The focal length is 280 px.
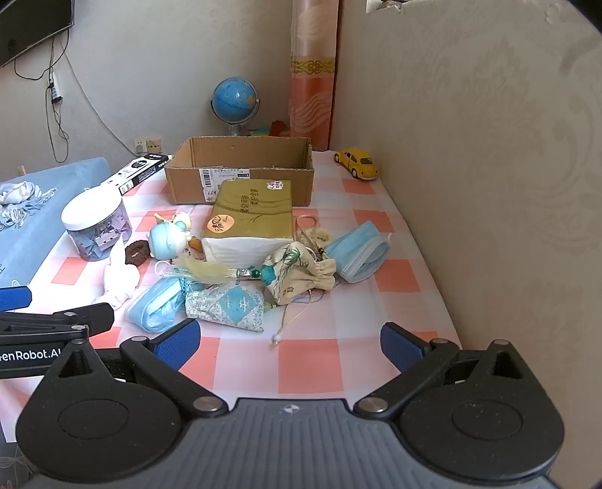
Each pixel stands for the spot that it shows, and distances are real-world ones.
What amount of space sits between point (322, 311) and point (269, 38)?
1.294 metres

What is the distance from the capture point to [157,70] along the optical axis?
103.5cm

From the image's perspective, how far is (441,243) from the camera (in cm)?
31.8

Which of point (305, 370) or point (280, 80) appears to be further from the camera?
point (280, 80)

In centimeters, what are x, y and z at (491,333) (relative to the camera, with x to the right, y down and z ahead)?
(19.6, 7.4, 21.7)

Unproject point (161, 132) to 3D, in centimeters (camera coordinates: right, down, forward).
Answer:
(-68.9, -66.6, 126.8)

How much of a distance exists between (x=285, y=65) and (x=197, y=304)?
4.198ft

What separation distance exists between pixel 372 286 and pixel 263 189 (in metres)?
0.179

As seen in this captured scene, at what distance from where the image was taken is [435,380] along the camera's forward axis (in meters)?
0.066

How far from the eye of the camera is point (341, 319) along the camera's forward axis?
27.8 centimetres

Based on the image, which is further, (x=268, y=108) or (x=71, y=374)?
(x=268, y=108)

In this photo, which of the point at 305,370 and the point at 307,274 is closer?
the point at 305,370

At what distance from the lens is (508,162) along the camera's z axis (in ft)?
0.629

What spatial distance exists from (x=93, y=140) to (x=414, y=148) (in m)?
1.653

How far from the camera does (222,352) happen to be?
24.5cm

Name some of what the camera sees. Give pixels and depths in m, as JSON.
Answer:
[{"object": "open cardboard box", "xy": [240, 169], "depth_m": 0.384}, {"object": "blue face mask", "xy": [157, 302], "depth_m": 0.244}, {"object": "knotted white cloth", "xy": [120, 279], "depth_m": 0.271}, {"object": "yellow toy car", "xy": [358, 162], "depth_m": 0.505}, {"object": "tassel", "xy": [210, 269], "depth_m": 0.260}, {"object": "blue patterned sachet", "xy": [229, 305], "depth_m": 0.260}]

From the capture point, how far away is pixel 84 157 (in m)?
1.274

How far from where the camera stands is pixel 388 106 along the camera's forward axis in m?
0.454
